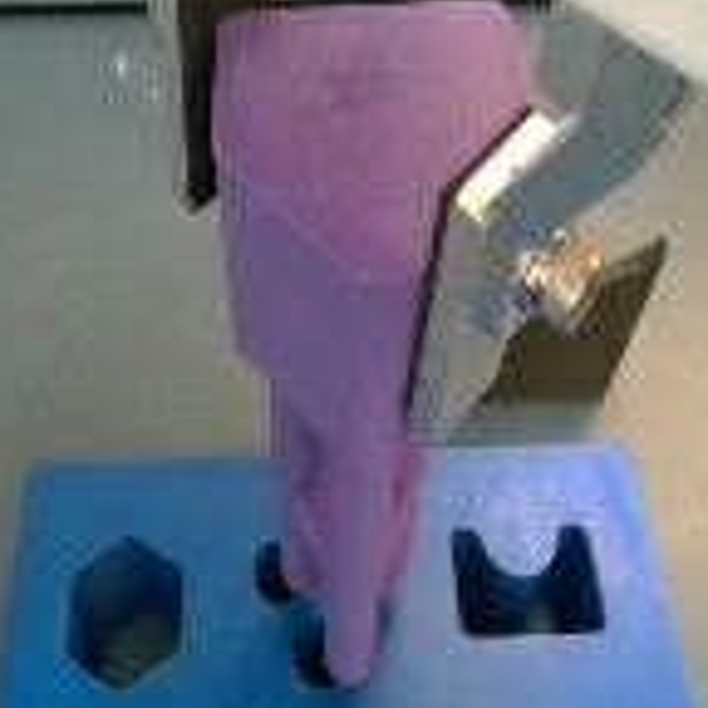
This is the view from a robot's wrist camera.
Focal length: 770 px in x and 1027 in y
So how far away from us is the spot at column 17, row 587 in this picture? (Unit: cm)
25.6cm
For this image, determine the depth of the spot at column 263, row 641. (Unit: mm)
254mm
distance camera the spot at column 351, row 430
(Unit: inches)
6.1in
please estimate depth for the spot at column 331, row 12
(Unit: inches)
6.0in
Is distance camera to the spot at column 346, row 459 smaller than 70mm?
no
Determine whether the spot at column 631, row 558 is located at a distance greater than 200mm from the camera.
yes
